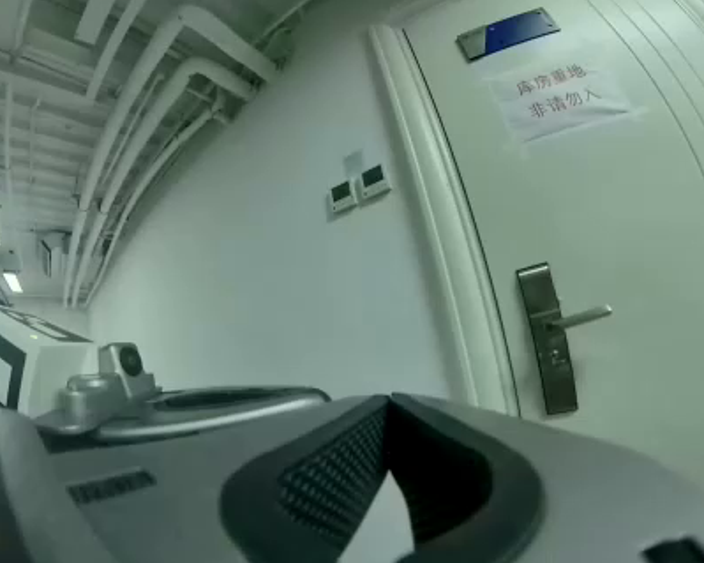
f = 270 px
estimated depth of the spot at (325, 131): 81.8 cm
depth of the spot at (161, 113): 99.0 cm
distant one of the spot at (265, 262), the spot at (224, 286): the spot at (224, 286)
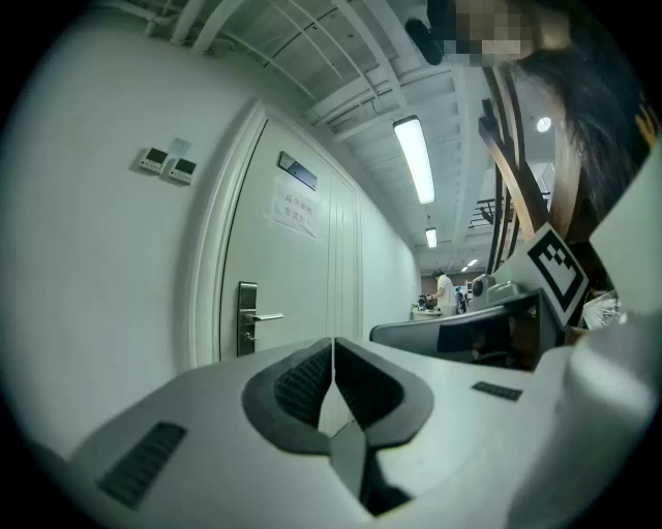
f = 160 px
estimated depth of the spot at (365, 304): 133.6 cm
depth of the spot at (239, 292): 50.3 cm
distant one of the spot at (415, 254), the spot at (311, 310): the spot at (415, 254)
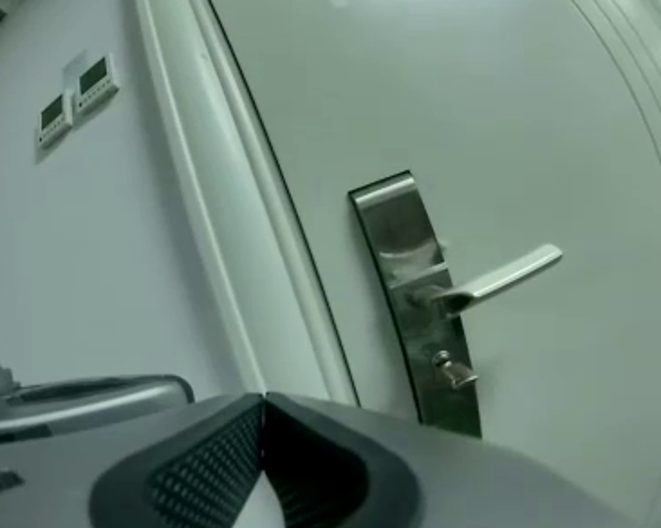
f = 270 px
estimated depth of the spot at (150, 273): 29.2 cm
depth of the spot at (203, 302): 29.1 cm
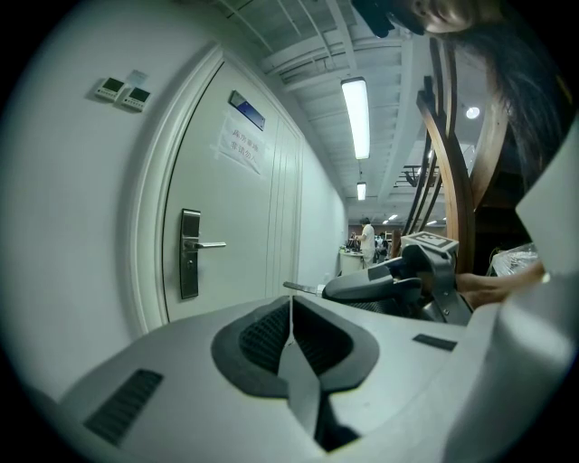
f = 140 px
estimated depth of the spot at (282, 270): 100.5 cm
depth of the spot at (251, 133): 66.7 cm
